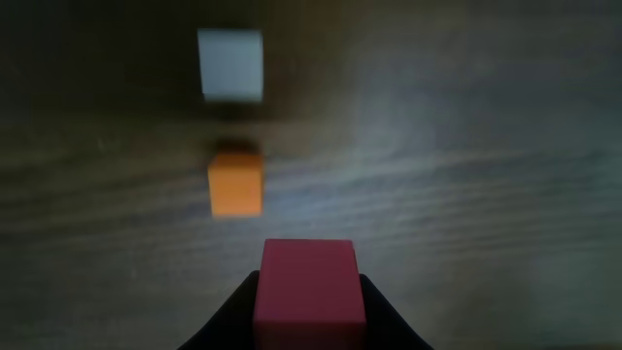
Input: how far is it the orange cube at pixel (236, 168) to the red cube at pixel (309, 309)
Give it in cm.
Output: about 9.9 centimetres
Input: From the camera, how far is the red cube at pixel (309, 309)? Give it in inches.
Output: about 2.8 inches
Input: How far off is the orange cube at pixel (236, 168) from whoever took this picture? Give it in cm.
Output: about 15.8 centimetres
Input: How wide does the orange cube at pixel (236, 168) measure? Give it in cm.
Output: about 2.7 centimetres
